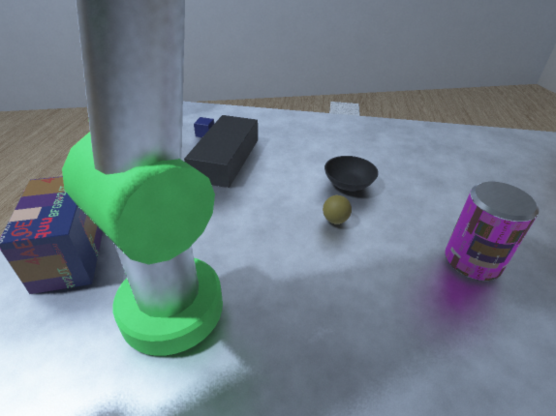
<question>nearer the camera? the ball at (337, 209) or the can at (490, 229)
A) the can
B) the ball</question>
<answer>A</answer>
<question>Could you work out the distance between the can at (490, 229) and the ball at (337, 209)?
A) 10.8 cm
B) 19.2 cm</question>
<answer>B</answer>
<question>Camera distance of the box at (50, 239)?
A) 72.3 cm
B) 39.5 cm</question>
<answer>B</answer>
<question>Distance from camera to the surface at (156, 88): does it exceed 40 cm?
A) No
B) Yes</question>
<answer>A</answer>
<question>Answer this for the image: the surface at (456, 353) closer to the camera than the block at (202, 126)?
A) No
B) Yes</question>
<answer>B</answer>
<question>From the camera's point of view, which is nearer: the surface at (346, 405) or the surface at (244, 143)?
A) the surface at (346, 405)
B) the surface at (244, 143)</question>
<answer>A</answer>
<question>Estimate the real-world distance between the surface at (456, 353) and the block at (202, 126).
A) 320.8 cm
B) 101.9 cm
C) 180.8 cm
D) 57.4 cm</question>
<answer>D</answer>
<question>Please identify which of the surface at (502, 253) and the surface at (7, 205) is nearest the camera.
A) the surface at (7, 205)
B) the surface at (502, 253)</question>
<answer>B</answer>
